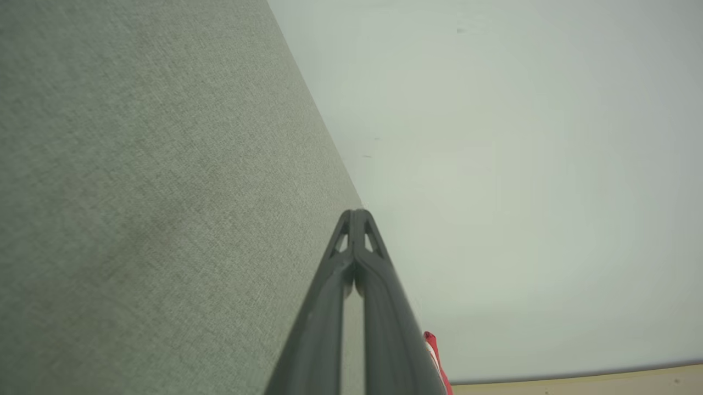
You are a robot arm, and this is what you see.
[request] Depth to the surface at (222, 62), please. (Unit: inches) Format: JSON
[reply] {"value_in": 7.4}
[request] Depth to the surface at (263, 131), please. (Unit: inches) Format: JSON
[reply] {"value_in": 8.4}
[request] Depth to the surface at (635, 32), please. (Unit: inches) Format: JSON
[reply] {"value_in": 16.2}
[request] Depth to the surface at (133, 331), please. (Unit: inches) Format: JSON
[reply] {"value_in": 4.3}
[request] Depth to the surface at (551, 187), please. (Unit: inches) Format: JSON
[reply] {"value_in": 23.5}
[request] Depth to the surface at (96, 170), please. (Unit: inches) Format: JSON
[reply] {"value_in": 4.3}
